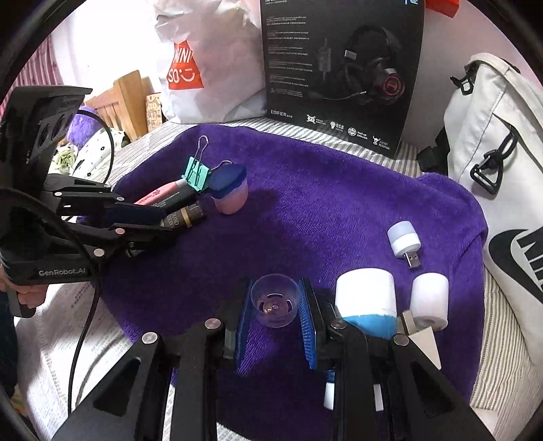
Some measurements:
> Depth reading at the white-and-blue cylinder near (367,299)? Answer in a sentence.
In camera coordinates, the white-and-blue cylinder near (367,299) has a depth of 9.1 centimetres.
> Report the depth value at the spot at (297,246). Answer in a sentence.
From where the picture was taken, the spot at (297,246) is about 15.4 centimetres away.
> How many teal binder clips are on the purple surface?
There is one teal binder clip.
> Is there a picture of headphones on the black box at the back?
Yes, there is
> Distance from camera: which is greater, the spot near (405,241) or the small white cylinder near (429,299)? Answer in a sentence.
Comparing the small white cylinder near (429,299) and the spot near (405,241), the more distant object is the spot near (405,241).
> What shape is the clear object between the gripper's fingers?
Round, like a ball
